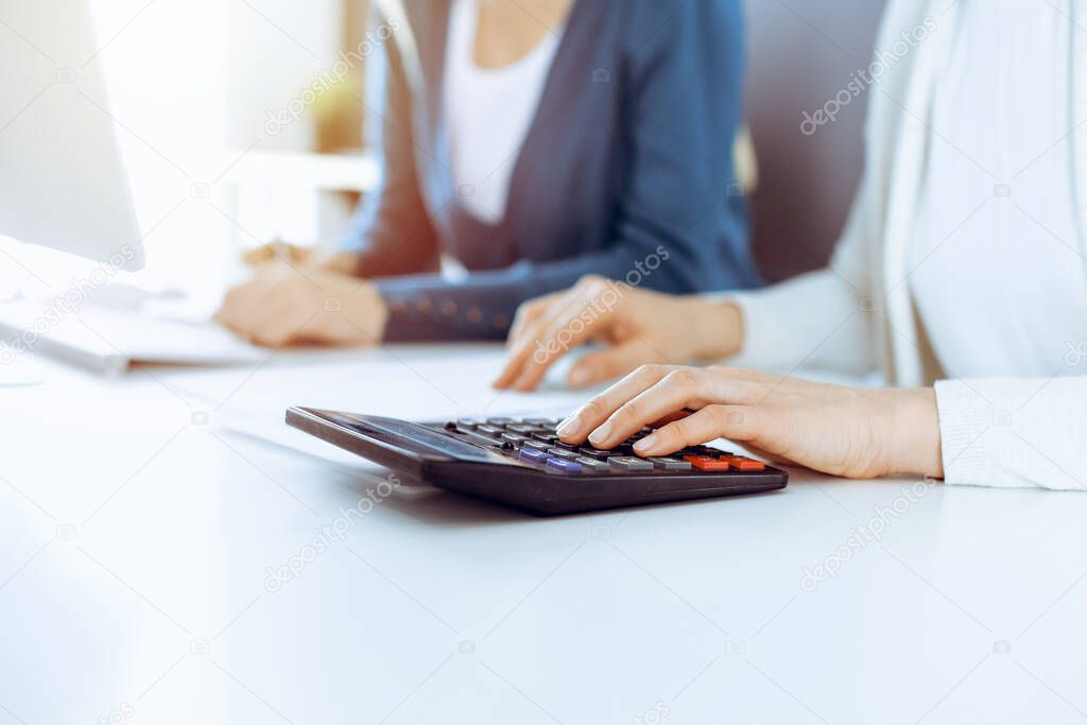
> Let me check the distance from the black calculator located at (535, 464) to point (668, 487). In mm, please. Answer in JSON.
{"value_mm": 58}
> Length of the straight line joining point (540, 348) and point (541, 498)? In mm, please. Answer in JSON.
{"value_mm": 314}
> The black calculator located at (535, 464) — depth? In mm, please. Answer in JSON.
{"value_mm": 606}
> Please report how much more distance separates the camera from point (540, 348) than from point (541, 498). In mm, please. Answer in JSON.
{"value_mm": 307}
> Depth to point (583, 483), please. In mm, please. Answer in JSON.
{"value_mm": 598}
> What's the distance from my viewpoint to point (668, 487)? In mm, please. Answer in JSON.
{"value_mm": 622}
